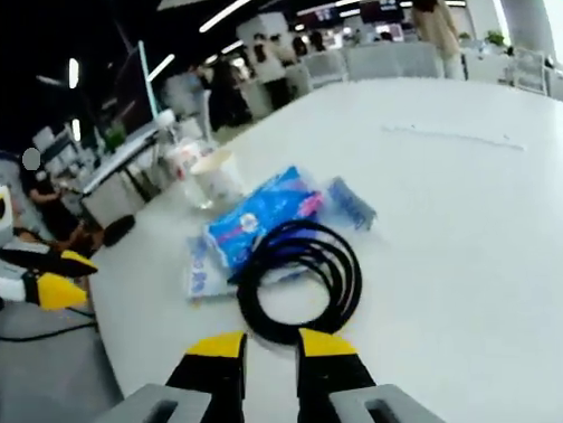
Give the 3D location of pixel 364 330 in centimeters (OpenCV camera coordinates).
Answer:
(6.4, 8.7, 15.3)

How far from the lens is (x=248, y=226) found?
0.870 feet

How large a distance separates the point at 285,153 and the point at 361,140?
15.1 cm

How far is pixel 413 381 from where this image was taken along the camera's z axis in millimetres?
108

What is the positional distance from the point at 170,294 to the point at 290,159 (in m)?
0.307

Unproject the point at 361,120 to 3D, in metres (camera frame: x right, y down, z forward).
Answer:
(0.184, -0.208, 0.493)

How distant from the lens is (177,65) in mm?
3548

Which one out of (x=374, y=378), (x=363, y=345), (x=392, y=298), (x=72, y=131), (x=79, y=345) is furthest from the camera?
(x=72, y=131)

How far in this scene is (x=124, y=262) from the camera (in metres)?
0.351

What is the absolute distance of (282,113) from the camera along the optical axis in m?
0.774

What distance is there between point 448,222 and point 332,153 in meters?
0.242

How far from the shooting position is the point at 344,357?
0.247 feet

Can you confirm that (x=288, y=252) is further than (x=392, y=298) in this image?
Yes

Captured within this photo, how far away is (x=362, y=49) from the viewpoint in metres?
0.874

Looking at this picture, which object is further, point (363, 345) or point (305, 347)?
point (363, 345)

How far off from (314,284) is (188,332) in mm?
132

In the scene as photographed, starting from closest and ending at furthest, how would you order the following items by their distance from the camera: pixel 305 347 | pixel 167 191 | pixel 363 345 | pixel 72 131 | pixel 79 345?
pixel 305 347 → pixel 363 345 → pixel 79 345 → pixel 167 191 → pixel 72 131

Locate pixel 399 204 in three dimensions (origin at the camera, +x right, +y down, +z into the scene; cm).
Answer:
(13.4, -1.0, 24.6)

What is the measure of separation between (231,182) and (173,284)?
156 mm

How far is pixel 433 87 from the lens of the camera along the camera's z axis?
1.906ft

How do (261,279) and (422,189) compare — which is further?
(422,189)

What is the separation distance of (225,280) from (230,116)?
4259 millimetres

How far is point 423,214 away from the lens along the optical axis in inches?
8.70
